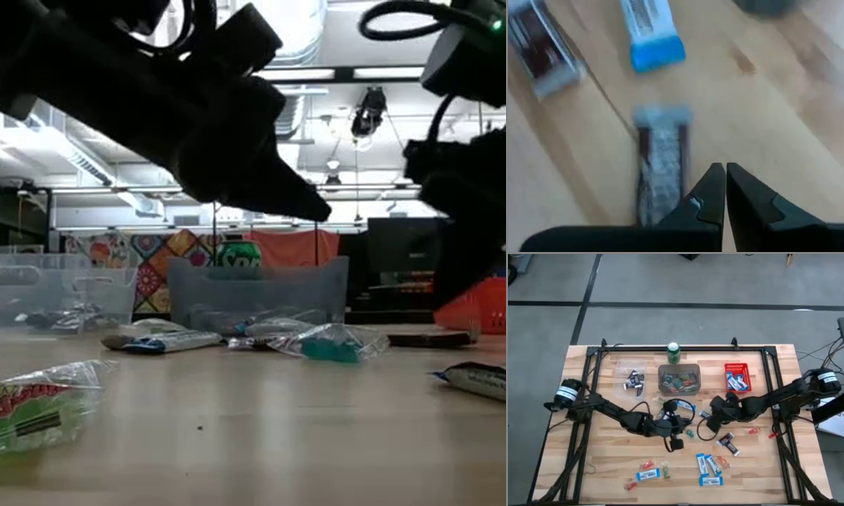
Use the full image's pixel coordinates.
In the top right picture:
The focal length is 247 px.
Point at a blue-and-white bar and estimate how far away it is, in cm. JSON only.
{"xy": [649, 30], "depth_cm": 14.6}
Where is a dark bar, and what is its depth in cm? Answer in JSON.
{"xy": [661, 163], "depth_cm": 13.5}
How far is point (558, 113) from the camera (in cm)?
14.3
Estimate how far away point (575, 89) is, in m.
0.148
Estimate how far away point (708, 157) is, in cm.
14.1
